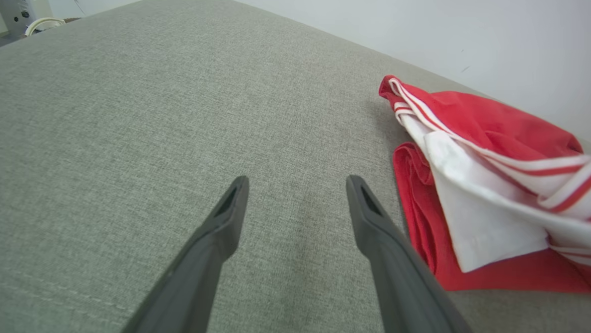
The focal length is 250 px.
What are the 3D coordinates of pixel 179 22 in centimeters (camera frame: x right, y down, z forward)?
(-13.1, -16.1, 26.5)

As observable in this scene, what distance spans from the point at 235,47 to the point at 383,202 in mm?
207

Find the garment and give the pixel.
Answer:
(476, 150)

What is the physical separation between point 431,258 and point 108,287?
6.68 inches

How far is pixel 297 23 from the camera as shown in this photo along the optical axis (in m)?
0.38

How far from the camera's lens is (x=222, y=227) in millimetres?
78

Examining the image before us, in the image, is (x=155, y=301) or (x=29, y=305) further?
(x=29, y=305)

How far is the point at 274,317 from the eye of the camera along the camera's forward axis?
0.12 metres

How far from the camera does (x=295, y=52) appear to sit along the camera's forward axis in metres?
0.27

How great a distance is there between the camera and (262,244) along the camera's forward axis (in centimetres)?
13.4

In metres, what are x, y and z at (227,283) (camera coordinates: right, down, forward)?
(-0.033, 0.057, 0.119)

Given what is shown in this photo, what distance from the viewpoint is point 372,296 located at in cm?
13.0

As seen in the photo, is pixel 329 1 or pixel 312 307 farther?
pixel 329 1

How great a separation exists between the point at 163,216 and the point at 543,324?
0.772 ft

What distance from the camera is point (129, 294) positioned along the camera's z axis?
0.11m

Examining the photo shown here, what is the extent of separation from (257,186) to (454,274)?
0.13 meters

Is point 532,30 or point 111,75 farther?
point 532,30

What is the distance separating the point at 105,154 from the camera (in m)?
0.14
